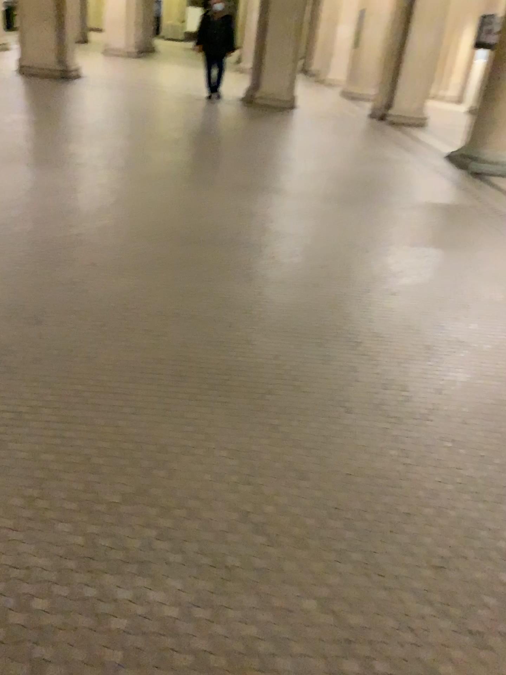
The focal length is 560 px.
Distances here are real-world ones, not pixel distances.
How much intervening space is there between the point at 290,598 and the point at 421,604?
1.16ft

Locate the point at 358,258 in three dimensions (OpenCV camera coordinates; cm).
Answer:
(71, -48, 373)

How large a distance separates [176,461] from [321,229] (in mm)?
2711

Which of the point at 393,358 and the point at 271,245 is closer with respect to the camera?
the point at 393,358

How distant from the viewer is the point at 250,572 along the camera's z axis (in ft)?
4.90

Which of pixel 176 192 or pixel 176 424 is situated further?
pixel 176 192

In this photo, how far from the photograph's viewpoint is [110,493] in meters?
1.67

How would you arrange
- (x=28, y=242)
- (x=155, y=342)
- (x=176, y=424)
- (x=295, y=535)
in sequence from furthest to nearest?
(x=28, y=242), (x=155, y=342), (x=176, y=424), (x=295, y=535)

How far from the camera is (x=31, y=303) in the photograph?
8.66 ft

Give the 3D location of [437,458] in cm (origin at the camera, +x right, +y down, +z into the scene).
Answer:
(67, 46, 202)

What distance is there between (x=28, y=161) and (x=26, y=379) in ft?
11.1

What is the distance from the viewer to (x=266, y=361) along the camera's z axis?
2.45m

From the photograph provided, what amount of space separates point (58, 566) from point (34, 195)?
3.23 meters

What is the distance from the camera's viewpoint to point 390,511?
176 cm

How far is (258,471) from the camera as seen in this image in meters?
1.84

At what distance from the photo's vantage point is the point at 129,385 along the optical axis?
2.17 m

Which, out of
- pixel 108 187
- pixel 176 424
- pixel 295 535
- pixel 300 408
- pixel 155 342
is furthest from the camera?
pixel 108 187

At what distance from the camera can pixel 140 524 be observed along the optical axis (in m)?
1.58

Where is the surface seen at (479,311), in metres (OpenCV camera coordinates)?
(1.32, -0.11, 3.24)

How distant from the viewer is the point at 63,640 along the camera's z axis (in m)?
1.27

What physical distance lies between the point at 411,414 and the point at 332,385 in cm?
34

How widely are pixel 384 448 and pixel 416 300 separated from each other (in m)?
1.44

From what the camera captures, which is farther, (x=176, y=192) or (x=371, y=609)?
(x=176, y=192)
